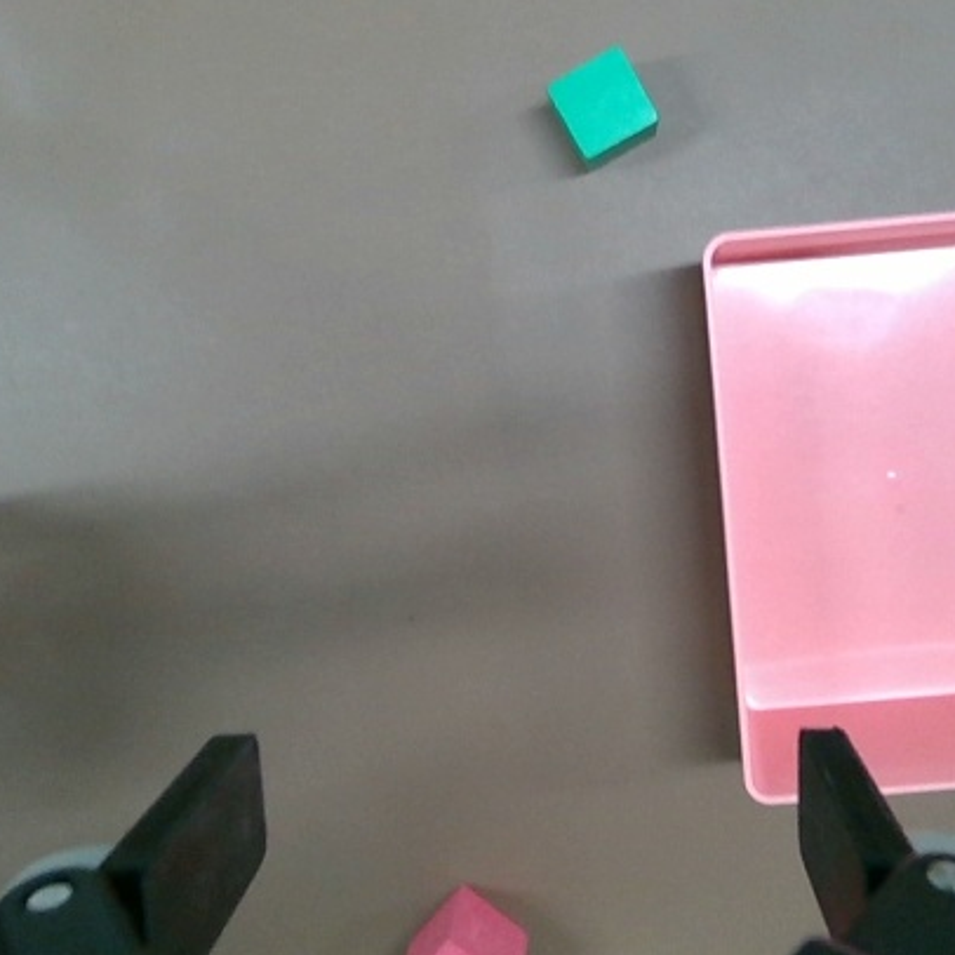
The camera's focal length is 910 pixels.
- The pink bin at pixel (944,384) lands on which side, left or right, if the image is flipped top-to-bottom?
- right
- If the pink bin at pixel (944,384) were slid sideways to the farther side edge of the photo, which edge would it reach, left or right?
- left
